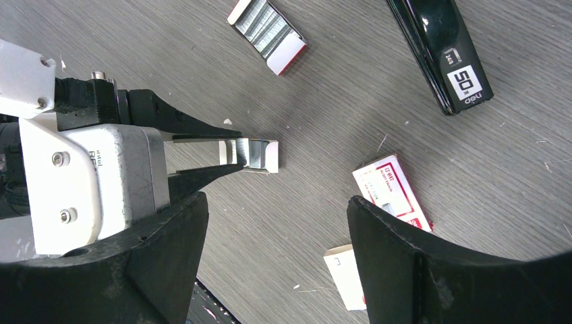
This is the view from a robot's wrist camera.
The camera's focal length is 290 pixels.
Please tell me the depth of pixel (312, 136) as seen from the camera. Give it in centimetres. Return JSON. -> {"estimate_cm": 26.5}
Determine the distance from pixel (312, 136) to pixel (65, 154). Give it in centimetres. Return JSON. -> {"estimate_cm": 19.7}
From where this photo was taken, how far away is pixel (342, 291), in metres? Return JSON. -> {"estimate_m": 0.262}
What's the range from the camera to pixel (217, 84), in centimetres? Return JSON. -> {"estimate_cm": 29.8}
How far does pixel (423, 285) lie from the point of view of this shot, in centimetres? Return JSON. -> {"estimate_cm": 7.0}
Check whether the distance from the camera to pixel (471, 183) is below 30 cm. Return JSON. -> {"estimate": true}
